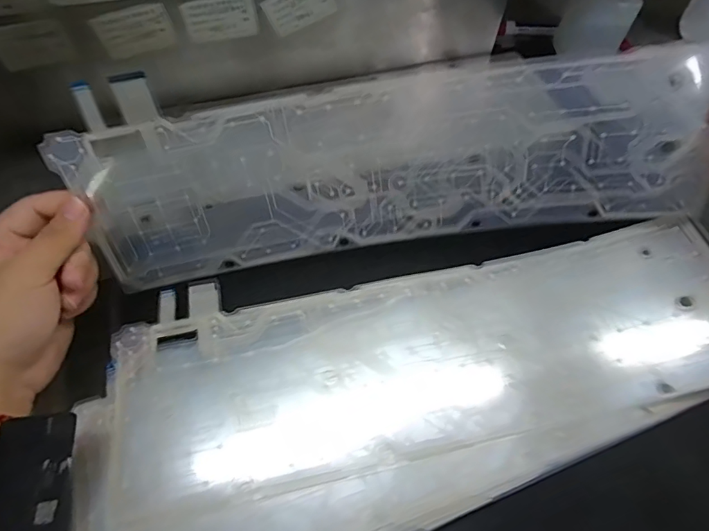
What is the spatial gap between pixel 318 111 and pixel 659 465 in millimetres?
321

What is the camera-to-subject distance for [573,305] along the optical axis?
0.344m

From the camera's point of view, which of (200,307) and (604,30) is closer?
(200,307)

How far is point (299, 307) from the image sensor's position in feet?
1.126

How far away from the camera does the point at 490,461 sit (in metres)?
0.294

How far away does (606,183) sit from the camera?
33.0 cm

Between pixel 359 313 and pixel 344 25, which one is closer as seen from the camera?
pixel 359 313

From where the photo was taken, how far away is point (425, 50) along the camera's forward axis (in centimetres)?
46.1

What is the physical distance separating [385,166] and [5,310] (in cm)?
24.9

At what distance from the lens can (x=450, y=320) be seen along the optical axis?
0.337 meters

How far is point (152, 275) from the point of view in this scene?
1.123ft

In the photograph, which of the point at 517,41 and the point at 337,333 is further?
the point at 517,41

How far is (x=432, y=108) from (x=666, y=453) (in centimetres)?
27.8

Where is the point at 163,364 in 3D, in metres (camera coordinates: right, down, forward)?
(-0.132, 0.068, 0.323)

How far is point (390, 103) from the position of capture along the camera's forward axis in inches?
11.73

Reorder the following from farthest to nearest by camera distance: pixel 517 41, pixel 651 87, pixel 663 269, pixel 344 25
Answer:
pixel 517 41 > pixel 344 25 > pixel 663 269 > pixel 651 87

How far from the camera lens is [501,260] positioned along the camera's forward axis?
0.363 metres

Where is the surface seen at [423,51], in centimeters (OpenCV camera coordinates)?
(7.1, -21.8, 46.1)

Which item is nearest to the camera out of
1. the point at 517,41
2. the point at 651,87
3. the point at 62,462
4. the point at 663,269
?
the point at 62,462

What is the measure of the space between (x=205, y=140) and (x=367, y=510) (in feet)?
0.816

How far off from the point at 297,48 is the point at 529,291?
300 mm

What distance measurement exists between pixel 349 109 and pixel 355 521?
0.253 m

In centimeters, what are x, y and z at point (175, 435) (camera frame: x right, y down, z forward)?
(-11.4, 10.8, 30.0)
